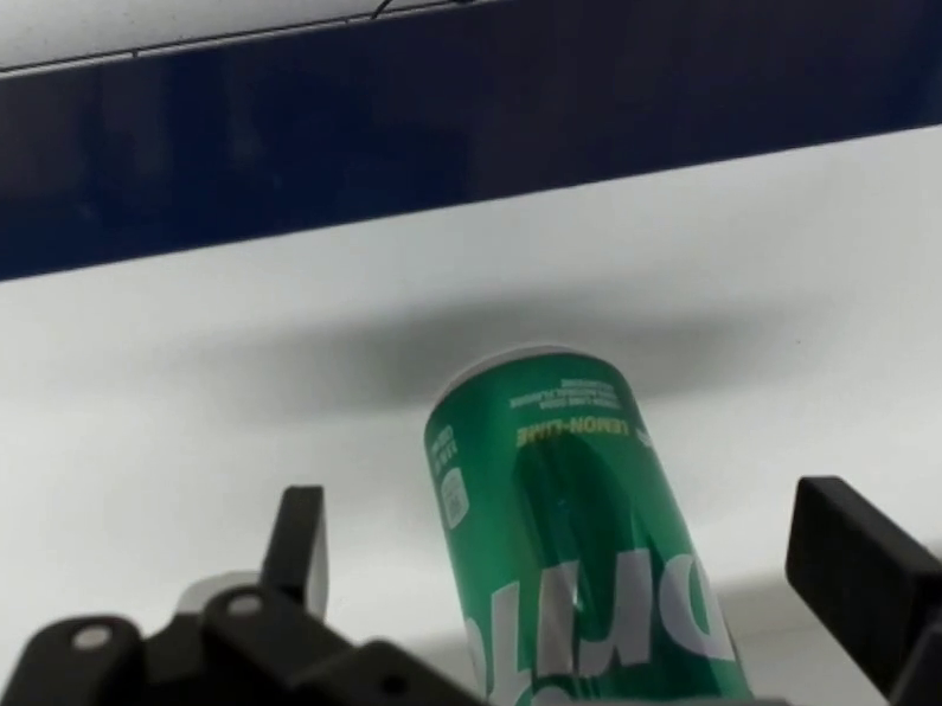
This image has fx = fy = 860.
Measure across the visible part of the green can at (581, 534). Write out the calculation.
Physical span ≈ 5.3 cm
Endpoints: (452, 563), (680, 513)
Span in pixels = √((680 − 452)² + (563 − 513)²) = 233 px
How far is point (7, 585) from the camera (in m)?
0.272
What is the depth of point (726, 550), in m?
0.344
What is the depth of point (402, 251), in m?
0.187
